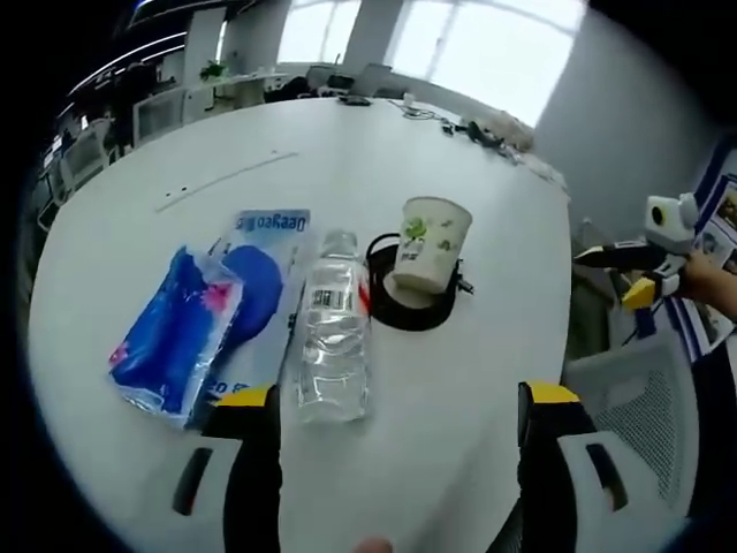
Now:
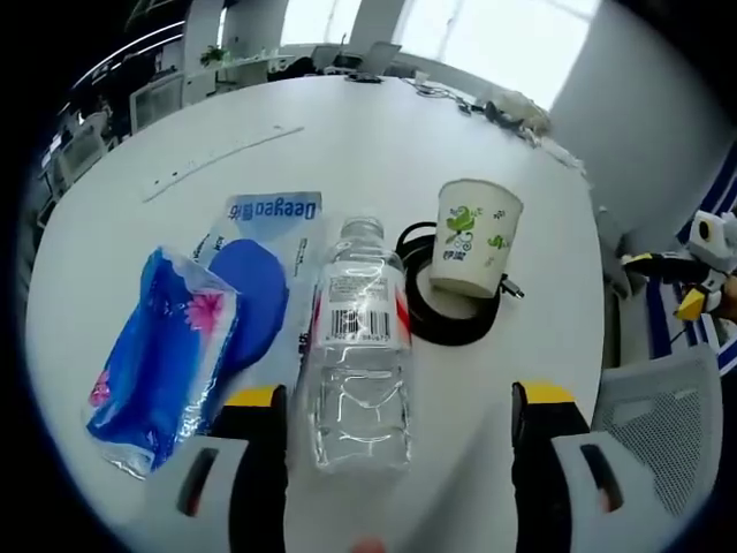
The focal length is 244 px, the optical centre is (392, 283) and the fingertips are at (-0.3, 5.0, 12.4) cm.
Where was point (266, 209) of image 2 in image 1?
[266, 222]
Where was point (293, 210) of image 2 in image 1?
[287, 224]
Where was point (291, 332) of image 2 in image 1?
[283, 315]
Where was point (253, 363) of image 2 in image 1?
[253, 337]
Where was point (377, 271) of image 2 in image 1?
[349, 272]
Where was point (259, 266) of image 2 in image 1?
[260, 266]
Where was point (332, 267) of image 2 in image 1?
[315, 269]
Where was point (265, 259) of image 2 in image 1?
[264, 261]
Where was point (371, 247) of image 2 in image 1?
[346, 253]
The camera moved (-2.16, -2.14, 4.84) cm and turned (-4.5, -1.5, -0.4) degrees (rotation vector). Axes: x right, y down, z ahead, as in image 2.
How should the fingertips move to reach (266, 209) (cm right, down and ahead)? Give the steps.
Match in image 1: (266, 222)
Lens distortion: too large to triangulate
Estimated depth ~ 18.8 cm
Right of the camera ~ -11.1 cm
Down from the camera ~ -6.6 cm
From the fingertips = (right, down, depth) - fingertips = (-11.1, -6.6, 18.8) - (-0.3, 5.0, 12.4) = (-10.8, -11.6, 6.4) cm
Would closing now pinch that exact spot? no
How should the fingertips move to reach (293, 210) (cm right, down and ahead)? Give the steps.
Match in image 1: (287, 224)
Lens distortion: small
Without the rotation = (287, 224) rotated by (4.5, 1.5, 0.4) degrees = (293, 203)
Shift in y = 203 - 210 = -7 px, too small to triangulate
Estimated depth ~ 19.2 cm
Right of the camera ~ -8.6 cm
Down from the camera ~ -6.3 cm
From the fingertips = (right, down, depth) - fingertips = (-8.6, -6.3, 19.2) - (-0.3, 5.0, 12.4) = (-8.3, -11.3, 6.8) cm
Would closing now pinch that exact spot? no
